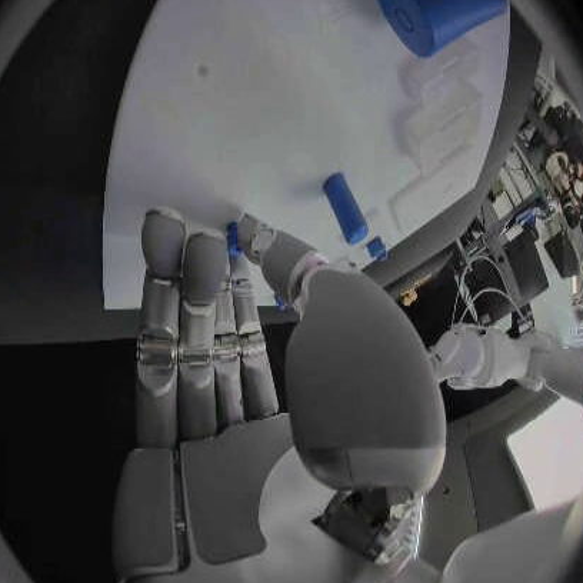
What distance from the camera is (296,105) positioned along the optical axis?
0.262ft

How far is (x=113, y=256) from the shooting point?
0.317ft

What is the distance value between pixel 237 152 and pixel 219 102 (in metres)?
0.026

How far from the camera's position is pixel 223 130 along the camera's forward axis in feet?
0.249

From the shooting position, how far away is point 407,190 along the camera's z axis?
179 mm

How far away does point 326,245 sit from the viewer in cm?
21.9

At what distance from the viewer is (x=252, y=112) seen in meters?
0.075

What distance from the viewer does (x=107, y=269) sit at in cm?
10.2

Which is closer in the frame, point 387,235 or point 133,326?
point 133,326

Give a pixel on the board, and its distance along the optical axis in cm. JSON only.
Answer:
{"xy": [255, 90], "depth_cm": 6.7}

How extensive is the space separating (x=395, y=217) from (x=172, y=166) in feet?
0.804

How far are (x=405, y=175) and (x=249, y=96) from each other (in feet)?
0.527

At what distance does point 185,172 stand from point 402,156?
165 millimetres

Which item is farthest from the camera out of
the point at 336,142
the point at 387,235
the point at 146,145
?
the point at 387,235

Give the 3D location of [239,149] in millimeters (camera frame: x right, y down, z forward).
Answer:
(-26, -60, 88)

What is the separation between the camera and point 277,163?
0.104 metres

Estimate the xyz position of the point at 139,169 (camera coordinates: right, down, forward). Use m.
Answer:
(-0.071, -0.048, 0.066)

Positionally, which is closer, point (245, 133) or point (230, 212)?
point (245, 133)
